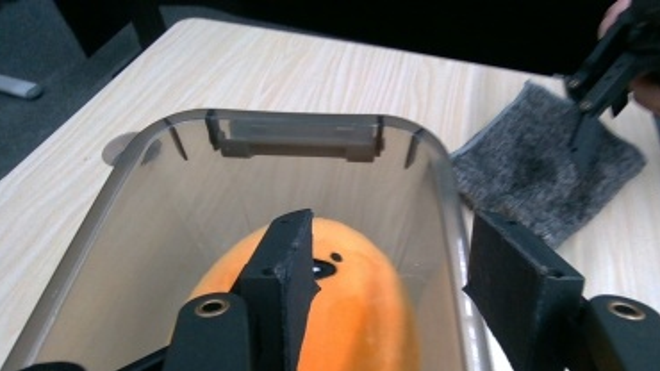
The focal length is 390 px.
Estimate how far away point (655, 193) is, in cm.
36.0
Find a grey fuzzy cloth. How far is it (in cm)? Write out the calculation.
Position in the image: (523, 182)
Edge pixels: (496, 120), (591, 216)
Span in pixels = √((591 - 496)² + (216 - 120)²) = 135 px
Real span ≈ 12.3 cm
Depth = focal length × real span / span in pixels = 390 × 12.3 / 135 = 35.5 cm
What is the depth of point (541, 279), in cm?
7.2
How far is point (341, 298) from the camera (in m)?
0.17
